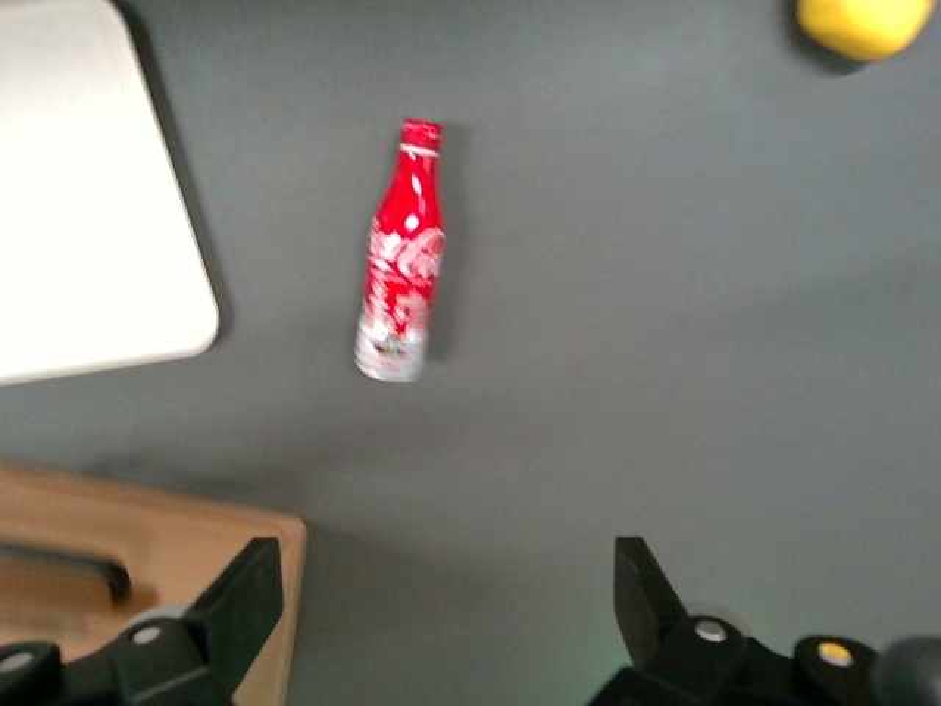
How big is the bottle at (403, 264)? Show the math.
True span ≈ 18.5 cm
Opposite edges: (389, 379), (421, 121)
Span in pixels = √((421 − 389)² + (379 − 121)²) = 260 px
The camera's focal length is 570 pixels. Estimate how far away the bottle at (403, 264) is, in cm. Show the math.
Depth = focal length × true span / span in pixels = 570 × 18.5 / 260 = 40.6 cm
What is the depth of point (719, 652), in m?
0.089
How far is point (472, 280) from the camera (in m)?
0.452
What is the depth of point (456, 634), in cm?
57.2
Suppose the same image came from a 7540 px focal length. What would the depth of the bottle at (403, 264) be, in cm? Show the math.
Depth = focal length × true span / span in pixels = 7540 × 18.5 / 260 = 536.5 cm
